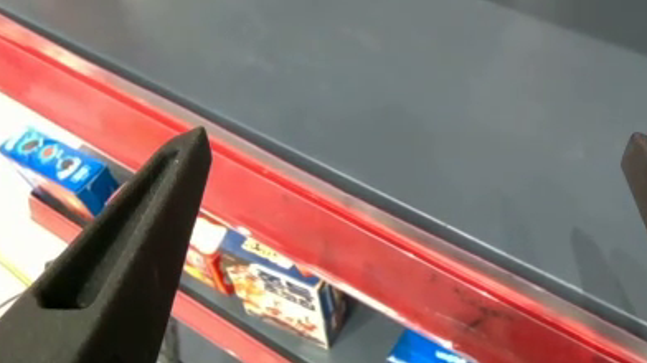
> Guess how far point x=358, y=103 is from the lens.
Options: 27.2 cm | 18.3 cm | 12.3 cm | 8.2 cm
27.2 cm
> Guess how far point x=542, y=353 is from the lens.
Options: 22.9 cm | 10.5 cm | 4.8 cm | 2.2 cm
22.9 cm
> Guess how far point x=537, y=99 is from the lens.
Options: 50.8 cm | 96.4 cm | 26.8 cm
26.8 cm
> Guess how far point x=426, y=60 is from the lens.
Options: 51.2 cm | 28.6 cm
28.6 cm
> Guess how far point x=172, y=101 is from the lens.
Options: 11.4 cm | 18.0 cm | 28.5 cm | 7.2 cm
28.5 cm
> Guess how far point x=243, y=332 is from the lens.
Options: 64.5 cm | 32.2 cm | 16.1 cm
64.5 cm
